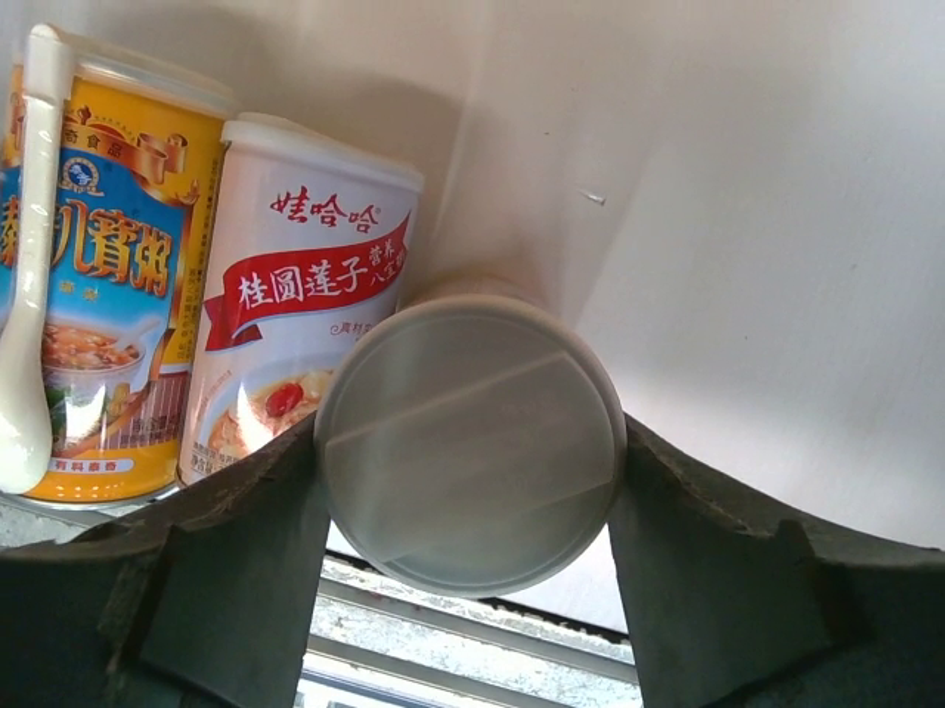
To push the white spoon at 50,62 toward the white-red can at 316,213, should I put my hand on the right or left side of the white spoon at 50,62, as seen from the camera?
left
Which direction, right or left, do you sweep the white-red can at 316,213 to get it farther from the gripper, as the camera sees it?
left
